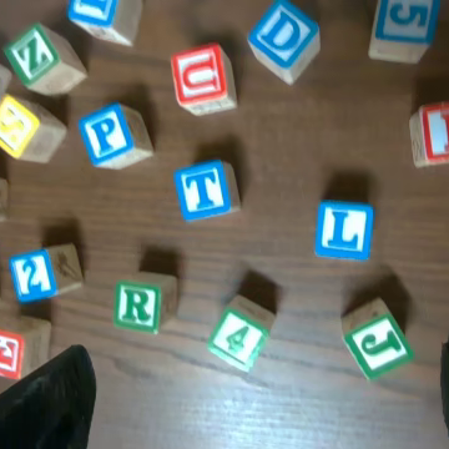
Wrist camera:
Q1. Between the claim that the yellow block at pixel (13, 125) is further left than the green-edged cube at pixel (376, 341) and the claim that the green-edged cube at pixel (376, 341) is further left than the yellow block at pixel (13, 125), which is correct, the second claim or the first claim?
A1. the first claim

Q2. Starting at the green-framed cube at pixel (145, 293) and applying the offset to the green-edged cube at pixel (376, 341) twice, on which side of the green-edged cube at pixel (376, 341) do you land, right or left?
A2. right

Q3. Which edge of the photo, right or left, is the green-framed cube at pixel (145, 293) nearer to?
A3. left

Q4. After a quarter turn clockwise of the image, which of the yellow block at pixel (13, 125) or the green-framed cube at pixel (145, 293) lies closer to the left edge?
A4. the green-framed cube

